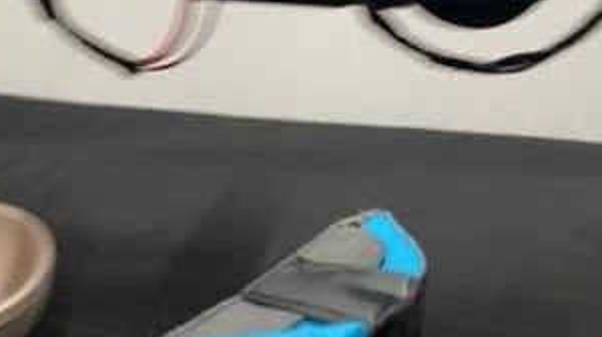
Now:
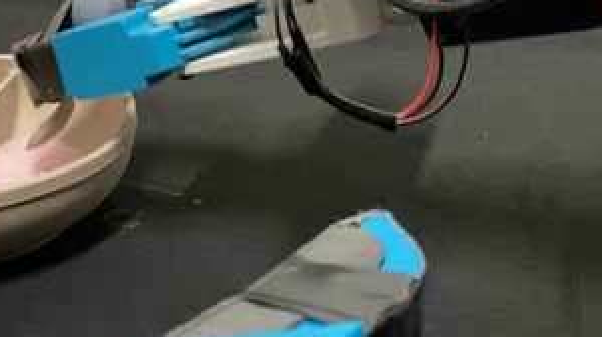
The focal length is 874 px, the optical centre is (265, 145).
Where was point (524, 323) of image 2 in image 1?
out of view
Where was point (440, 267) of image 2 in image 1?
out of view
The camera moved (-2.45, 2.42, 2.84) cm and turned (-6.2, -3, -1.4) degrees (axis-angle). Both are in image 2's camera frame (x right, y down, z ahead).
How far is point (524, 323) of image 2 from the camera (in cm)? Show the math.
Same point in image 1: out of view, so can't triangulate
Estimated depth ≈ 36.5 cm
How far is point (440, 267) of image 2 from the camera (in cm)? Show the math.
Same point in image 1: out of view, so can't triangulate
Estimated depth ≈ 39.8 cm
